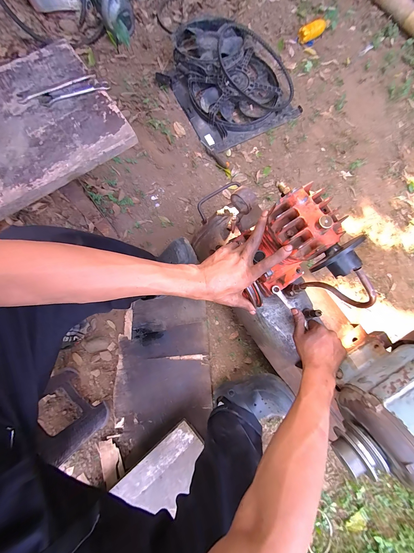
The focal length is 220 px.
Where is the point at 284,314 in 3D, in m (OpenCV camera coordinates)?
(0.187, 0.090, 0.526)

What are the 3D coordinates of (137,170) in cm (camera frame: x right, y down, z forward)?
(-28.7, -43.4, 89.8)

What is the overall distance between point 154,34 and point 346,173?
1.147m

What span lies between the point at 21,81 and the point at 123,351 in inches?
28.64

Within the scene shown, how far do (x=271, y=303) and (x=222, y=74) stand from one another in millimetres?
973

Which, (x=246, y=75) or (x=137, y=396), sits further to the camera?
(x=246, y=75)

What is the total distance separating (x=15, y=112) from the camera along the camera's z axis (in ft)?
1.439

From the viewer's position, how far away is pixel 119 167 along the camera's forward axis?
89.0cm

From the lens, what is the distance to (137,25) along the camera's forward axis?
3.432 ft

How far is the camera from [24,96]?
0.442 m

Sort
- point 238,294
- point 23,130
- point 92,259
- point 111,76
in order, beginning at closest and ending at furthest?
point 92,259
point 238,294
point 23,130
point 111,76

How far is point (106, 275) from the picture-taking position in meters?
0.275

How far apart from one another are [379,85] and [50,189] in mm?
1460

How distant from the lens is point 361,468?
0.327 metres

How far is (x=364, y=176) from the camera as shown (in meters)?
0.937

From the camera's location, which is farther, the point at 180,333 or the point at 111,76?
the point at 111,76

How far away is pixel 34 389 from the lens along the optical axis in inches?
13.44

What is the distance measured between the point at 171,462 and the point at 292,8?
1.982 metres

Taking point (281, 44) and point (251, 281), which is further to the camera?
point (281, 44)

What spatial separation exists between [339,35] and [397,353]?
147.6cm

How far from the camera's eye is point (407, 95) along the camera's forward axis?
3.333 feet

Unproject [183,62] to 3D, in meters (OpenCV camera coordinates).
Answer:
(-0.099, -0.894, 0.915)

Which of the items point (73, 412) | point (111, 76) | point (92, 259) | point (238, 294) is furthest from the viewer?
point (111, 76)
